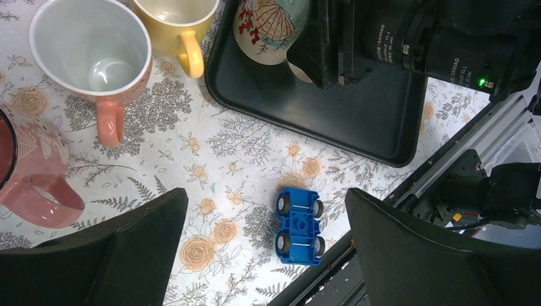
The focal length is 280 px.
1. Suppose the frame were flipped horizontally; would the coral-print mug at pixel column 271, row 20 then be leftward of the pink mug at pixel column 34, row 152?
yes
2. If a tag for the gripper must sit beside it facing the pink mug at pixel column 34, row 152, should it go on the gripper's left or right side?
left
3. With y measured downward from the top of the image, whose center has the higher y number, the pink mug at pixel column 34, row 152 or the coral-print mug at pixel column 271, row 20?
the pink mug
